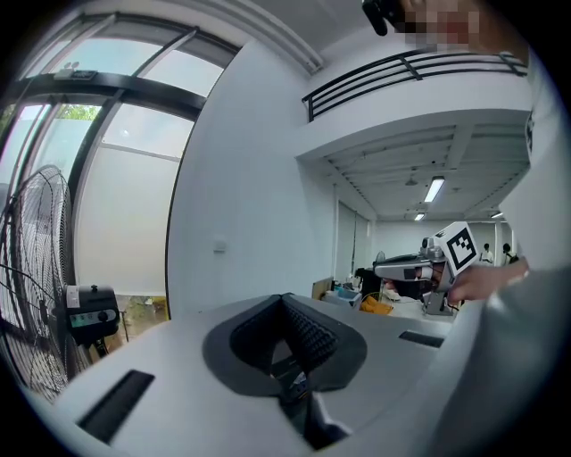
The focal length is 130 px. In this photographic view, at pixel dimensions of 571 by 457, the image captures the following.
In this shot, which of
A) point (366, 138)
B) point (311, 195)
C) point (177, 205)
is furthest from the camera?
point (311, 195)

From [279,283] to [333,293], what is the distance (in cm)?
114.6

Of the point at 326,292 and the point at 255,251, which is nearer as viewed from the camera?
the point at 255,251

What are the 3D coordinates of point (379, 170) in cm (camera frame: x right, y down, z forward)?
(169.6, -106.8, 201.5)

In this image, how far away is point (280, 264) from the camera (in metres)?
1.383

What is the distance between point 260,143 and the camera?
1179mm

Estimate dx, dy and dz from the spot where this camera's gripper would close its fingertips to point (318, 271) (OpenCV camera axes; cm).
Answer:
(47.6, 56.0, 179.3)

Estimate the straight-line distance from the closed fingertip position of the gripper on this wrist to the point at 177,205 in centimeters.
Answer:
97.6

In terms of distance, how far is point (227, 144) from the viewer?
950 millimetres

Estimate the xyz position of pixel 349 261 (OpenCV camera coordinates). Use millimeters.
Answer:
(1767, 877, 3455)

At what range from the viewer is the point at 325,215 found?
201.5 cm

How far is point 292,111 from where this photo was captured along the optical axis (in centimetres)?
148.8

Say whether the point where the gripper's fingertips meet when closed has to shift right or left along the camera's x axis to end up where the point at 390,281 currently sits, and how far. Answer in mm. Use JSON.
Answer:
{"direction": "right", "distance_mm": 209}

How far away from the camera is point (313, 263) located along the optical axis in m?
1.819

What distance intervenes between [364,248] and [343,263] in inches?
83.62

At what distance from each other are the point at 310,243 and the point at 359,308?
1570 mm

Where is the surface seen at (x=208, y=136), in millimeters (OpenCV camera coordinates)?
(-596, -732, 836)

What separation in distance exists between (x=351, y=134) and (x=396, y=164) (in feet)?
4.408

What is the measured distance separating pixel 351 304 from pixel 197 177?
2.302 metres

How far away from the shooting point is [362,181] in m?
2.517

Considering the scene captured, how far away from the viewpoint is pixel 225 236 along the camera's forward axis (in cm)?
98.3

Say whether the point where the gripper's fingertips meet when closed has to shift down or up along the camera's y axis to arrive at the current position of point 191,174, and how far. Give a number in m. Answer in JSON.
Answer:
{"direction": "up", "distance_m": 0.442}

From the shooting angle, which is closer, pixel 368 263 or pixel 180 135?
pixel 180 135

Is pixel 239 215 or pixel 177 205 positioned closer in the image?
pixel 177 205

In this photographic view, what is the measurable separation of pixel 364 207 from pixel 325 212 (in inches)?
100.27

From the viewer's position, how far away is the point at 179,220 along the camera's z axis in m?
0.753

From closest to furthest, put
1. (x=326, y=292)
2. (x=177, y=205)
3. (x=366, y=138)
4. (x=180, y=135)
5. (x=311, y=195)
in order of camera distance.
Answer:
(x=177, y=205) → (x=180, y=135) → (x=366, y=138) → (x=311, y=195) → (x=326, y=292)
